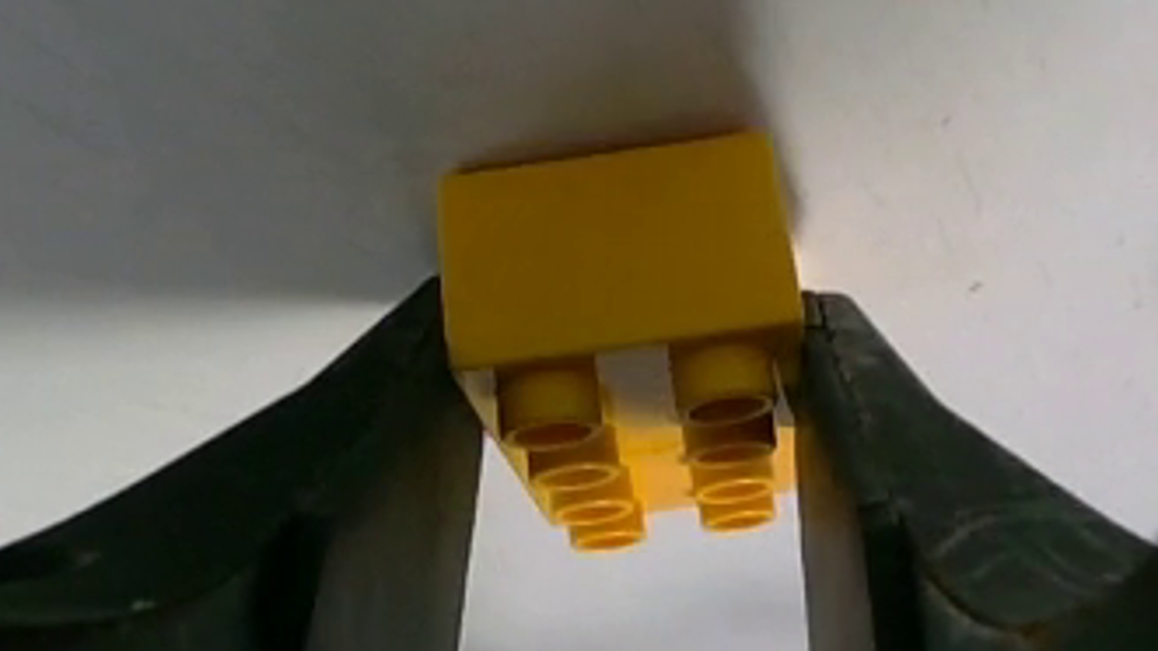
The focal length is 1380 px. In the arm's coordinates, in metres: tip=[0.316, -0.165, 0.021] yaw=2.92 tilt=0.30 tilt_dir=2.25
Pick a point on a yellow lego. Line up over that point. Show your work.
Yellow lego: at (620, 285)
Where the gripper would land: (641, 314)
Error right in the picture ≈ -0.002 m
Error up in the picture ≈ 0.025 m
Picture right, in the arm's axes = (cos(yaw), sin(yaw)) = (cos(2.92), sin(2.92)) = (-0.976, 0.220)
Picture up, in the arm's axes = (-sin(yaw), cos(yaw)) = (-0.220, -0.976)
Move = error right · picture right + error up · picture up = -0.002 · (-0.976, 0.220) + 0.025 · (-0.220, -0.976) = (-0.004, -0.025) m
Target = tip + move = (0.316, -0.165) + (-0.004, -0.025) = (0.312, -0.190) m
Distance to move = √((-0.004)² + (-0.025)²) = 0.025 m
Lined up before the move (within 0.02 m)? 0.025 ≥ 0.02, so no
